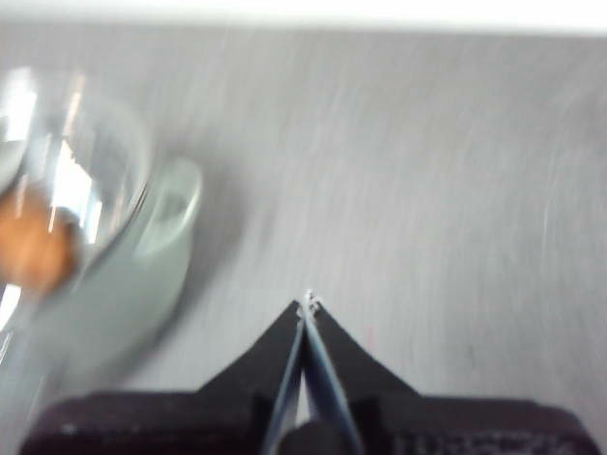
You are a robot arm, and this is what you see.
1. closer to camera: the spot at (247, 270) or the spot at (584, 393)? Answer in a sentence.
Pretty sure it's the spot at (584, 393).
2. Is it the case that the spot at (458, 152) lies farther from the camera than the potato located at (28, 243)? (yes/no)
yes
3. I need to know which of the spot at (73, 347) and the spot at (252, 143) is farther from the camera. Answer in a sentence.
The spot at (252, 143), it's more distant.
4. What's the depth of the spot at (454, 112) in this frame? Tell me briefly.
570 mm or so.
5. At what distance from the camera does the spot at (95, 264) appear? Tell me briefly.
Maybe 309 mm.
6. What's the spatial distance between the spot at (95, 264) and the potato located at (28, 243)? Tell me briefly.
Roughly 80 mm in a straight line.
